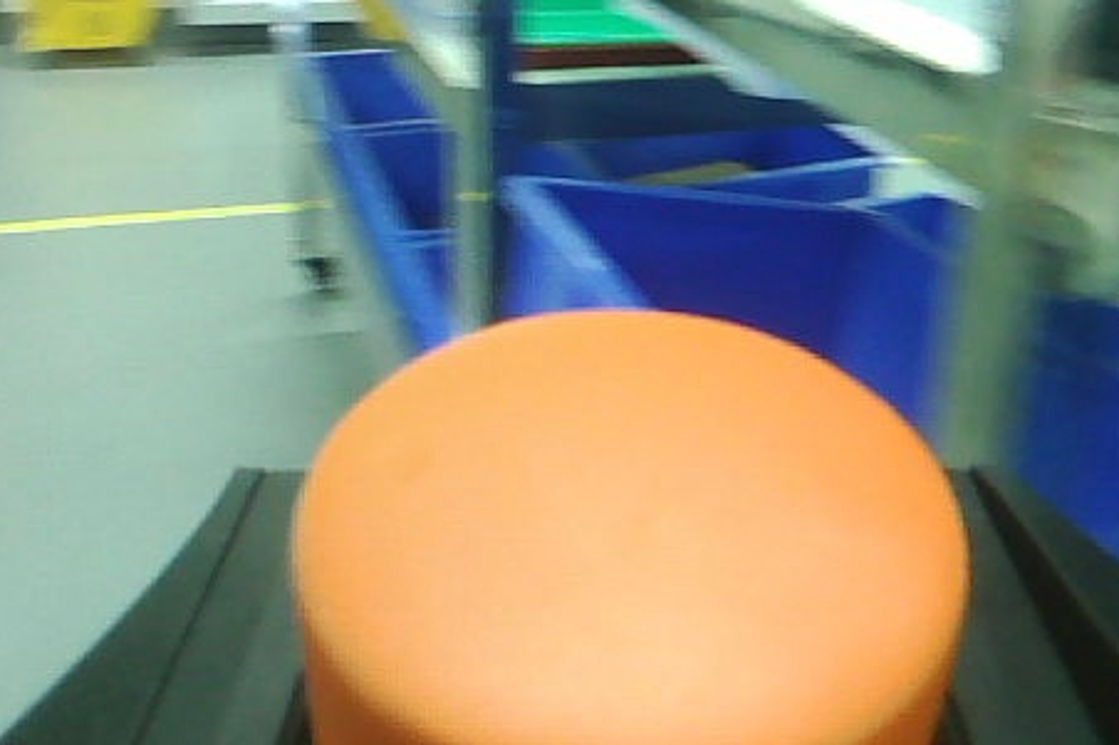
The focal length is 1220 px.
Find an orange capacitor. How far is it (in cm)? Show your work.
Position in the image: (627, 543)
Endpoints: (295, 586), (969, 586)
Size in pixels = 969 - 295 = 674 px
Actual size: about 4.6 cm
Depth = focal length * actual size / size in pixels = 1220 * 4.6 / 674 = 8.3 cm
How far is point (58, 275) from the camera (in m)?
2.602
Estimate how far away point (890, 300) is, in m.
1.017
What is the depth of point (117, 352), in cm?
231.3
